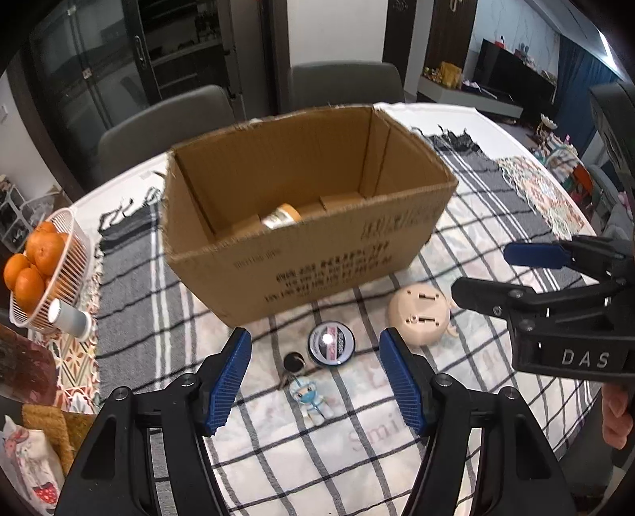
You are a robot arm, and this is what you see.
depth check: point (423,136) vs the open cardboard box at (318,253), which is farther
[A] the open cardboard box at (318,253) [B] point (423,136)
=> [B] point (423,136)
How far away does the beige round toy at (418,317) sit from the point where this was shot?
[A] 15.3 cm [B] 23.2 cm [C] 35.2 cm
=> [B] 23.2 cm
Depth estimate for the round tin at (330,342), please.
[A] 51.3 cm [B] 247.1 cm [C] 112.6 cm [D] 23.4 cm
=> [D] 23.4 cm
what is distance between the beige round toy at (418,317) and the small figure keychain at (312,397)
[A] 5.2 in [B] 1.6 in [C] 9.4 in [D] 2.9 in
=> [A] 5.2 in
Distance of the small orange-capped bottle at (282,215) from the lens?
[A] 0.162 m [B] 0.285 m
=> [B] 0.285 m
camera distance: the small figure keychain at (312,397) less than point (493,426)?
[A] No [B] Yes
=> [A] No
